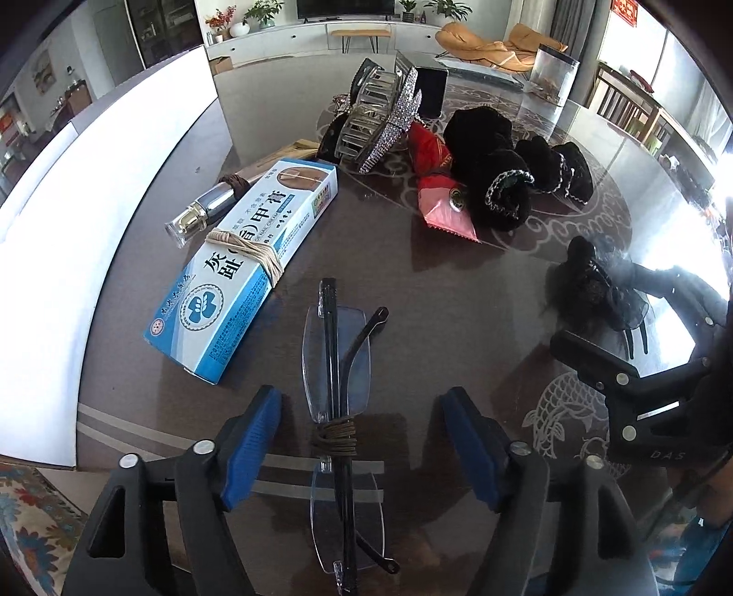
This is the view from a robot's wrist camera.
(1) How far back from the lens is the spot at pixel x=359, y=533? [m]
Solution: 0.089 metres.
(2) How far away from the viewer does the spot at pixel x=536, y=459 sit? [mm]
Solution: Close to 62 millimetres.
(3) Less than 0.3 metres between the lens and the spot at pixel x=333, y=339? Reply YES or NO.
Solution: YES
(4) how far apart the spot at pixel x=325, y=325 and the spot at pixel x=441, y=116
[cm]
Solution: roughly 24.1 centimetres
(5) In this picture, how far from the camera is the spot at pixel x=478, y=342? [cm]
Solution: That's 12.3 centimetres.
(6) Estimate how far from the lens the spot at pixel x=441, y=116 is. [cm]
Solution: It's 21.5 centimetres away.
